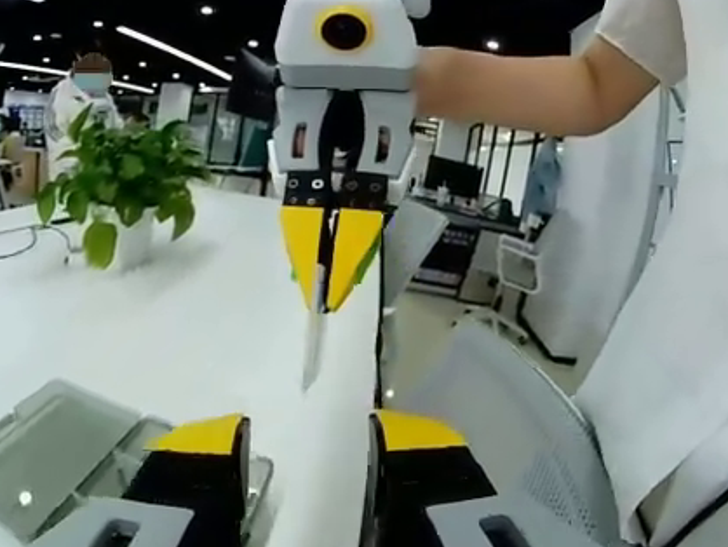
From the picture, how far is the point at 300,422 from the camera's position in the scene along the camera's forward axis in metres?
0.361

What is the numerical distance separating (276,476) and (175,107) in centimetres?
552.3

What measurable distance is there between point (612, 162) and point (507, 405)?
230.4 centimetres

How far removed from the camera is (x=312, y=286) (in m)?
0.155

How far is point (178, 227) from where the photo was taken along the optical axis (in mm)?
625

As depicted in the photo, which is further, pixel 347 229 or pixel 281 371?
pixel 281 371

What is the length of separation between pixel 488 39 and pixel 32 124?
19.292 ft

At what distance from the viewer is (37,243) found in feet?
1.930

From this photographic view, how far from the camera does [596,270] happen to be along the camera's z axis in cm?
193.3

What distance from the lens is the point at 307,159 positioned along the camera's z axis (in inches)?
6.93

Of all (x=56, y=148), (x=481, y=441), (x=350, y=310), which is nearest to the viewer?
(x=481, y=441)

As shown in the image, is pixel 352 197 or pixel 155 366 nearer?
pixel 352 197

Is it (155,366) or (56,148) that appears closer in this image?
(155,366)

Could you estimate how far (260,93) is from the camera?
5.880 feet

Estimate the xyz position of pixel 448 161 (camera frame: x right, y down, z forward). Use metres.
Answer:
(0.828, -1.050, 3.327)

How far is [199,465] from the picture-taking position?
73mm

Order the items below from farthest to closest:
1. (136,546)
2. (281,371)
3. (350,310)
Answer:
(350,310)
(281,371)
(136,546)

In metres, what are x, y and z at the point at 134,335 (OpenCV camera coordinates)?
(-0.303, 0.088, 0.419)

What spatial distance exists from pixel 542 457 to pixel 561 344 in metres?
2.314

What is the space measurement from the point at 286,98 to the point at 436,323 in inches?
98.30

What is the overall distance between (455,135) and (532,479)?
5.387 meters

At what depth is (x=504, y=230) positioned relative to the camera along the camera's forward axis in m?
2.827

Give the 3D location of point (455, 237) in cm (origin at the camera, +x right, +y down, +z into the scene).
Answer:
(78.0, -29.3, 303.8)
